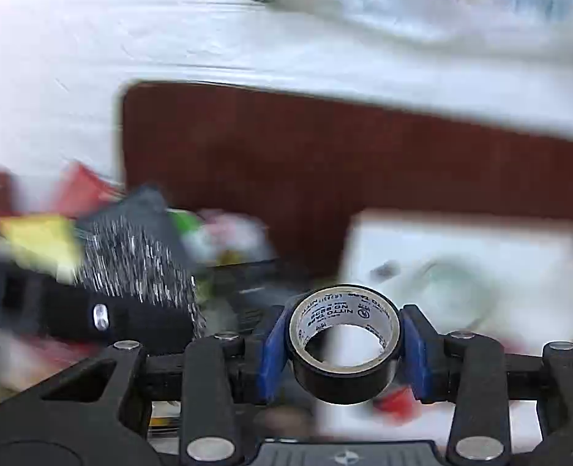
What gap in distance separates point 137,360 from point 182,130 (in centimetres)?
48.2

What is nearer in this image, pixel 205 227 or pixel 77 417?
pixel 77 417

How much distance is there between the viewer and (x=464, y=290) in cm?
48.4

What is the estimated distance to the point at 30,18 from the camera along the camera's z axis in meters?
0.529

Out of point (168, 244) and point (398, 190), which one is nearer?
point (168, 244)

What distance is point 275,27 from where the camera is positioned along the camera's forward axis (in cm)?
48.2

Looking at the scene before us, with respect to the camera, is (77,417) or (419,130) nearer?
(77,417)

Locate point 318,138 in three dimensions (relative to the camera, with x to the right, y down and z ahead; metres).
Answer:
(0.034, -0.105, 0.502)

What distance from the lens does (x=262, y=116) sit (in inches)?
19.91

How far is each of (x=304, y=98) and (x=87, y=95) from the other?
30.2 centimetres

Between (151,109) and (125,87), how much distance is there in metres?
0.051

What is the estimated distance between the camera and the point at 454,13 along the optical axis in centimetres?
40.7

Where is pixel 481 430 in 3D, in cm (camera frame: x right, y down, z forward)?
(2.8, 3.0, 5.9)

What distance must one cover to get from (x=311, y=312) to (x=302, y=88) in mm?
410

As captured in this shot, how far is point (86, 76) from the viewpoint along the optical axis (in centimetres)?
54.9

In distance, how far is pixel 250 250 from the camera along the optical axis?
0.482 meters

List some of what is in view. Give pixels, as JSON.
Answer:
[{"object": "black tape roll", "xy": [343, 345]}]

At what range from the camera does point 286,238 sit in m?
0.559
